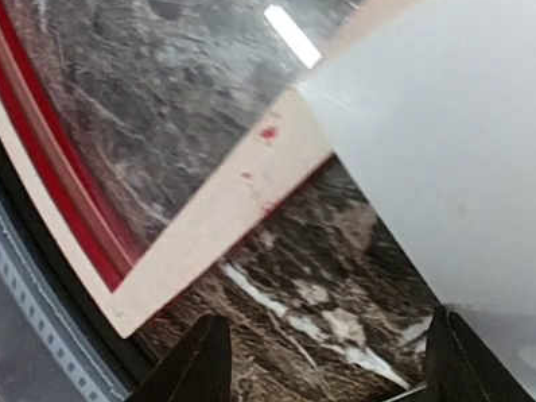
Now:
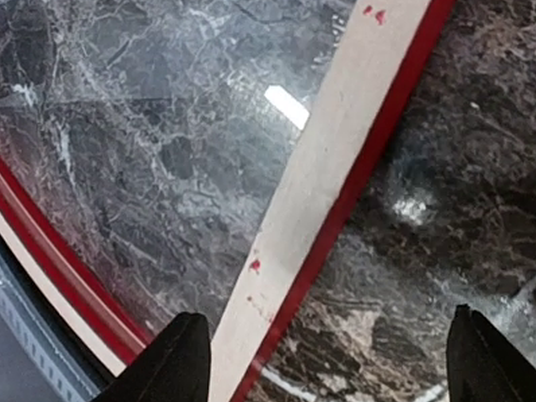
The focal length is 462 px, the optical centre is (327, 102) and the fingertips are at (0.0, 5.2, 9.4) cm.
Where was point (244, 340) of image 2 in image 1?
[222, 226]
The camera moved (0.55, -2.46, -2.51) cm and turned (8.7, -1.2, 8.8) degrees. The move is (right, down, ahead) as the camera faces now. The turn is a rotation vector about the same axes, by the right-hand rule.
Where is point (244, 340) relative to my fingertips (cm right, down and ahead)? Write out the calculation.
In image 1: (222, 226)
Lens distortion: too large to triangulate
Depth ≈ 13.4 cm
Right of the camera ≈ -2.7 cm
Down from the camera ≈ 7.7 cm
Offset = (right, down, depth) − fingertips = (-2.7, 7.7, 13.4) − (0.0, 5.2, 9.4) = (-2.7, 2.5, 4.0) cm
Between the fingers? no
